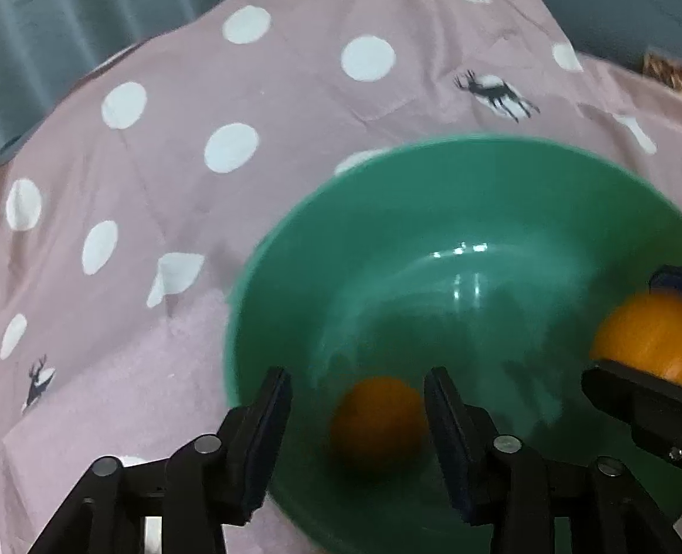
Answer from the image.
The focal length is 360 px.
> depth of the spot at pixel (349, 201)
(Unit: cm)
~18.7 centimeters
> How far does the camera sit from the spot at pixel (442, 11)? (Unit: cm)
~35.3 centimeters
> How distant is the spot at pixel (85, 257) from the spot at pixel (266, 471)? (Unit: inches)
~16.4 inches
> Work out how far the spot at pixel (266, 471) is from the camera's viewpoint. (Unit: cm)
~8.1 centimeters
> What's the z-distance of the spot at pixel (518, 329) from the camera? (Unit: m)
~0.182 meters
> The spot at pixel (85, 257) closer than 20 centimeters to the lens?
no
